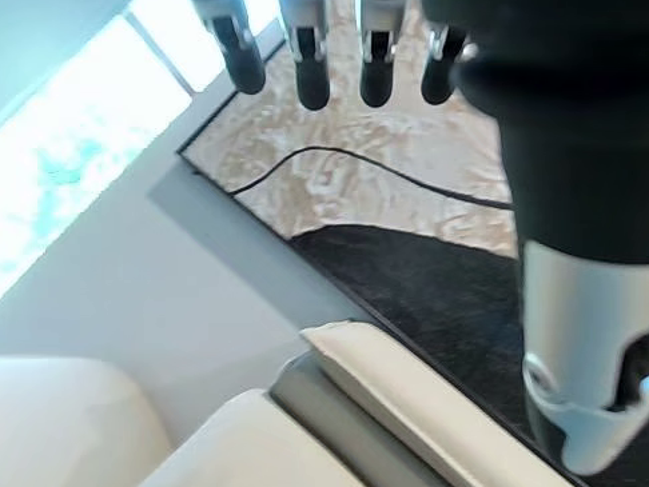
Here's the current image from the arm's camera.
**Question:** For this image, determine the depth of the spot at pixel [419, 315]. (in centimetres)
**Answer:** The spot at pixel [419, 315] sits about 63 cm away.

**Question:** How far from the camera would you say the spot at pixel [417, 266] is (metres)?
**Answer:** It's roughly 0.65 m from the lens.

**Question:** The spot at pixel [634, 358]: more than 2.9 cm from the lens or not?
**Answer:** Yes

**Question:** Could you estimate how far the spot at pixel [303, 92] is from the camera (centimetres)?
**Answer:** 18 cm or so.

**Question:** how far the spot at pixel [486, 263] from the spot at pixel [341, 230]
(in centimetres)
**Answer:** Just about 24 cm.

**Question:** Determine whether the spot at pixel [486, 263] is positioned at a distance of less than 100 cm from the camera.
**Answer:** Yes

